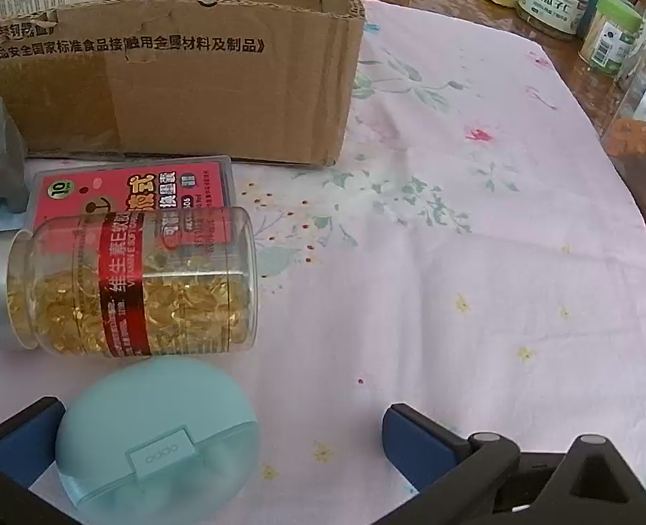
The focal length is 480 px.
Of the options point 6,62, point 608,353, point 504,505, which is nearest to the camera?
point 504,505

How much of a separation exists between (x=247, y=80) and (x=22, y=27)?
9.2 centimetres

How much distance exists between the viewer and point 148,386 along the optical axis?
117 mm

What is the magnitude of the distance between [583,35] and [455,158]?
0.348 metres

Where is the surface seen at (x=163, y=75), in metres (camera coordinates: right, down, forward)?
(-0.059, -0.074, 0.172)

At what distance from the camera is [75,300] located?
12.0 centimetres

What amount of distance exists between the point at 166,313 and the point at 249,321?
0.025 meters

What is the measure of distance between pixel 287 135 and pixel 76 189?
9.1cm

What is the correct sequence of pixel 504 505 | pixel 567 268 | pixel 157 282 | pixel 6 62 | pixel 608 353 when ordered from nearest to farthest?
pixel 504 505
pixel 157 282
pixel 6 62
pixel 608 353
pixel 567 268

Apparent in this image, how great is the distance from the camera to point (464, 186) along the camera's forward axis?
0.237m

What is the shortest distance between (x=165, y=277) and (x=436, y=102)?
0.220m

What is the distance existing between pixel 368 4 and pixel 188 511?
1.285ft

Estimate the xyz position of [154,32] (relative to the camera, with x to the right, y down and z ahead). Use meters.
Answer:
(-0.058, -0.086, 0.158)

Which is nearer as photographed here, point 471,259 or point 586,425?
point 586,425

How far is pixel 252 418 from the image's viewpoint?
121 millimetres

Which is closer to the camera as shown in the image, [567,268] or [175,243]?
[175,243]

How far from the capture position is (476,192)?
236 millimetres

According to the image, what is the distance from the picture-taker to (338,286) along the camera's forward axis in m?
0.185

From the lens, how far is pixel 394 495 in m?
0.140

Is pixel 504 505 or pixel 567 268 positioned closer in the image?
pixel 504 505

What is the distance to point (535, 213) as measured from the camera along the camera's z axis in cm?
23.7

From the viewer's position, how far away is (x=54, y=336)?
0.123 meters

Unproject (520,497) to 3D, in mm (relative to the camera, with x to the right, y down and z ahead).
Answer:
(42, 45, 84)
